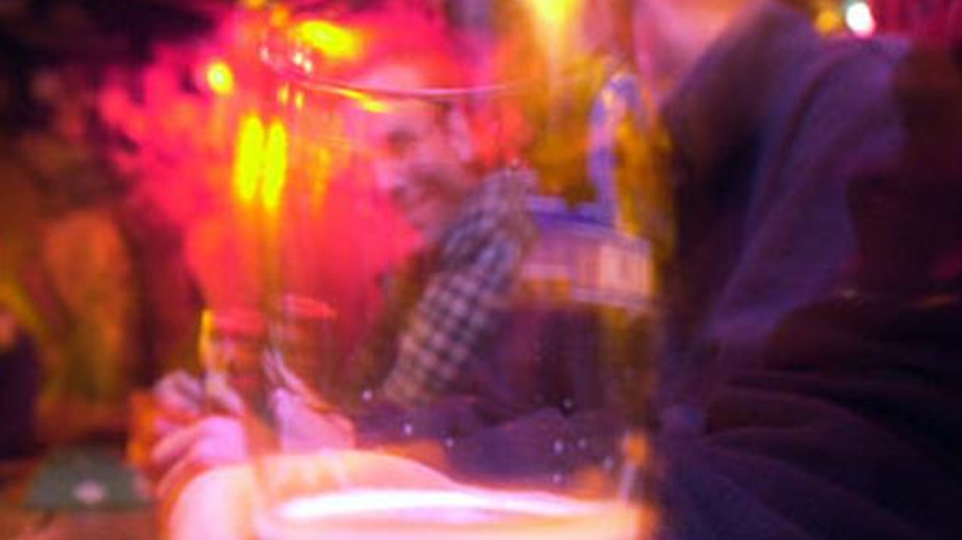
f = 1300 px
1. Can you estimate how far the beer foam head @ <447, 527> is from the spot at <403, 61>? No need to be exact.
110 millimetres.
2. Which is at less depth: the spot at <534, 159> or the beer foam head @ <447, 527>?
The beer foam head @ <447, 527>.
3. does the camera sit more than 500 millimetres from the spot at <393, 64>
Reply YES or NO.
NO.
